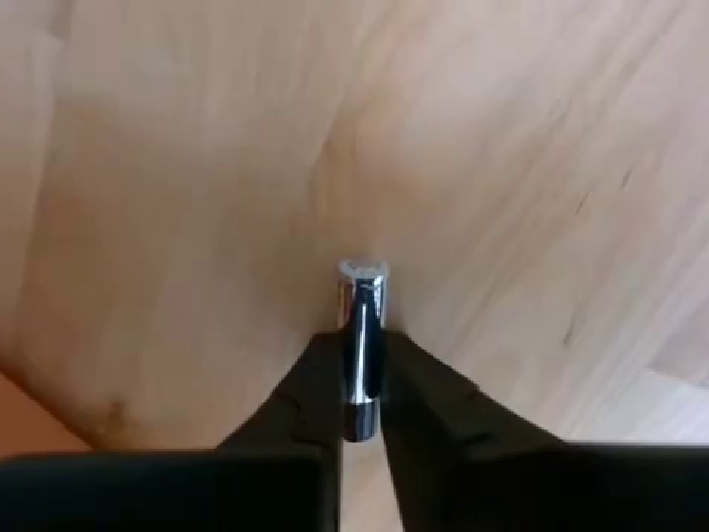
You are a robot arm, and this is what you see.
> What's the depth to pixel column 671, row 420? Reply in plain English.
The camera sees pixel column 671, row 420 at a depth of 0.104 m.
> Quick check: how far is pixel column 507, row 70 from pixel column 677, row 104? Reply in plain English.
The real-world distance between pixel column 507, row 70 and pixel column 677, row 104 is approximately 0.027 m.
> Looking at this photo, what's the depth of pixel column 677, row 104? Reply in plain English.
The camera's distance to pixel column 677, row 104 comes out to 0.078 m.
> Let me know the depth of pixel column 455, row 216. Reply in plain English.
As far as I can tell, pixel column 455, row 216 is 0.084 m from the camera.
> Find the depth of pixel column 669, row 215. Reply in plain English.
Pixel column 669, row 215 has a depth from the camera of 0.085 m.
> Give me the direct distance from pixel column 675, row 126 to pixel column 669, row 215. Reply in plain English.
As the crow flies, pixel column 675, row 126 to pixel column 669, row 215 is 0.015 m.
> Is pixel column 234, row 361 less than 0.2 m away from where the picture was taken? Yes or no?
yes
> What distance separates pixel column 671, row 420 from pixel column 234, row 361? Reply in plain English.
In the real scene, pixel column 671, row 420 and pixel column 234, row 361 are separated by 0.090 m, point to point.
